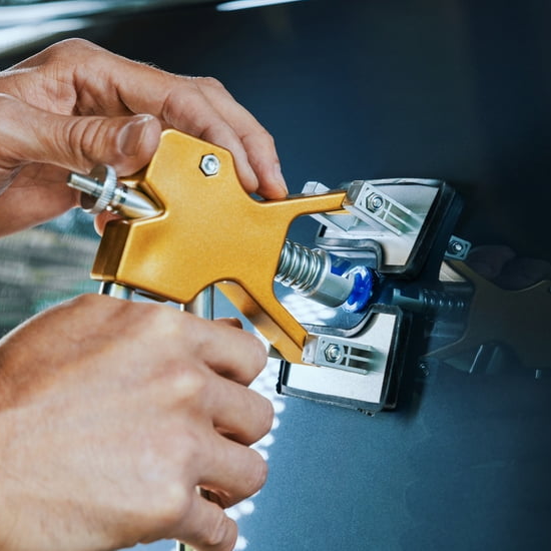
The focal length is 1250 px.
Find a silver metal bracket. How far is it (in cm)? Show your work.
Position in the image: (348, 366)
Edges: (283, 393), (399, 342)
Span in the image = √((399 - 283)² + (393 - 342)²) = 127 px
Physical span ≈ 6.4 cm
Depth = focal length × physical span / span in the image = 1250 × 6.4 / 127 = 63.0 cm
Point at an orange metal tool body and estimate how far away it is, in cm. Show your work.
Position in the image: (207, 238)
Edges: (123, 182), (306, 331)
Span in the image = √((306 - 123)² + (331 - 182)²) = 236 px
Physical span ≈ 10.3 cm
Depth = focal length × physical span / span in the image = 1250 × 10.3 / 236 = 54.6 cm
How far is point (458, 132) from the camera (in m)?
0.634
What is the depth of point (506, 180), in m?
0.607
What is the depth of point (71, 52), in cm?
70.4
